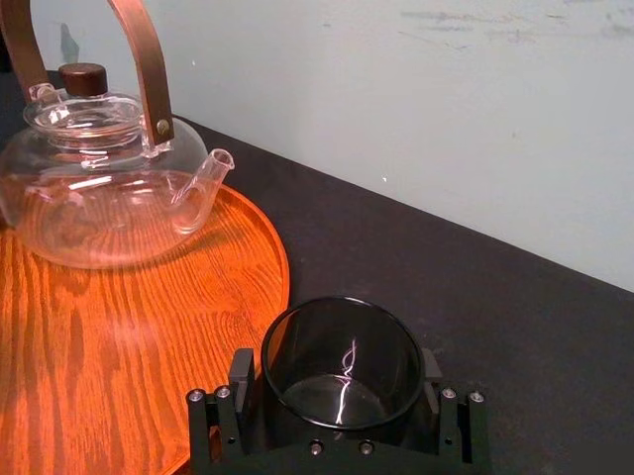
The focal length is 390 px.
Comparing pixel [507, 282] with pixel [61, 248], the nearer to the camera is pixel [61, 248].
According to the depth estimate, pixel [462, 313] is 26.0 centimetres from the camera.
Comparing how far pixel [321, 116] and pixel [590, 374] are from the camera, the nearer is pixel [590, 374].
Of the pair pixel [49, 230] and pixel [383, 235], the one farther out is pixel [383, 235].
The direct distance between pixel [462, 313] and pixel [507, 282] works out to 5.7 centimetres.
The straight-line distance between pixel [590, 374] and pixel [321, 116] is 32.0 centimetres.
